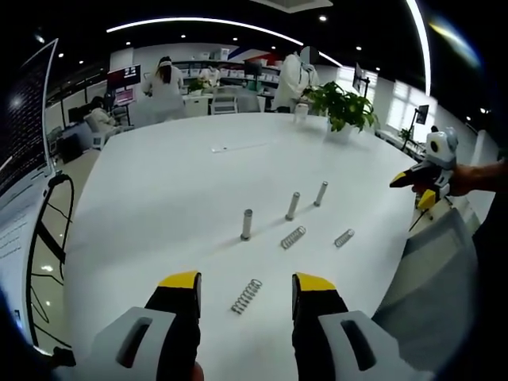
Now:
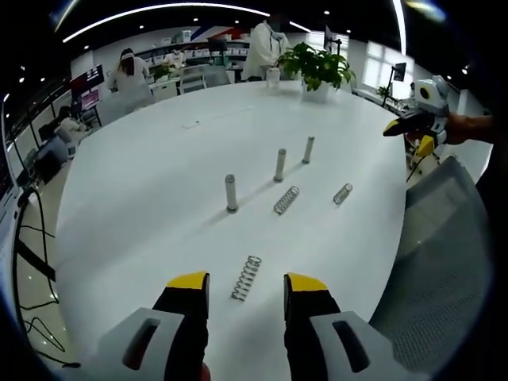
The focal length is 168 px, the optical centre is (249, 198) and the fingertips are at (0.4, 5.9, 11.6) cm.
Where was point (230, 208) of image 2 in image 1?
[243, 236]
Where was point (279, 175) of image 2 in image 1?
[290, 214]
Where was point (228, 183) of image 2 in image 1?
[246, 216]
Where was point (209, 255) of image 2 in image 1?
[216, 273]
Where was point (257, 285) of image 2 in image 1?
[255, 302]
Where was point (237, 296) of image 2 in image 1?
[236, 309]
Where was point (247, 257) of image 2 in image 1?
[250, 280]
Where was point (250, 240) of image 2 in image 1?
[255, 266]
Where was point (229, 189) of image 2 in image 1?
[246, 221]
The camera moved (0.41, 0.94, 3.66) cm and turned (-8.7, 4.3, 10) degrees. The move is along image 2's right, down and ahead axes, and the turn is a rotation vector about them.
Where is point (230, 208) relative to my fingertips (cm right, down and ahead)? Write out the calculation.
In image 1: (243, 236)
Lens distortion: small
Corrected for the turn = (243, 236) rotated by (8.7, -4.3, -10) degrees = (235, 212)
Shift in x = 235 - 230 = 5 px, too small to triangulate
Depth by eye ≈ 22.6 cm
Right of the camera = (x - centre x) · depth / focal length = (230 - 249) · 22.6 / 168 = -2.6 cm
Down from the camera = (y - centre y) · depth / focal length = (208 - 198) · 22.6 / 168 = 1.3 cm
From the fingertips = (right, down, depth) - fingertips = (-2.6, 1.3, 22.6) - (0.4, 5.9, 11.6) = (-3.0, -4.6, 11.0) cm
Between the fingers? no
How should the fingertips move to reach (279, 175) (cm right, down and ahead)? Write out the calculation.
In image 1: (290, 214)
Lens distortion: small
Corrected for the turn = (290, 214) rotated by (8.7, -4.3, -10) degrees = (277, 182)
Shift in y = 182 - 175 = 7 px, too small to triangulate
Depth by eye ≈ 26.7 cm
Right of the camera = (x - centre x) · depth / focal length = (279 - 249) · 26.7 / 168 = 4.8 cm
Down from the camera = (y - centre y) · depth / focal length = (175 - 198) · 26.7 / 168 = -3.7 cm
From the fingertips = (right, down, depth) - fingertips = (4.8, -3.7, 26.7) - (0.4, 5.9, 11.6) = (4.4, -9.6, 15.1) cm
Between the fingers? no
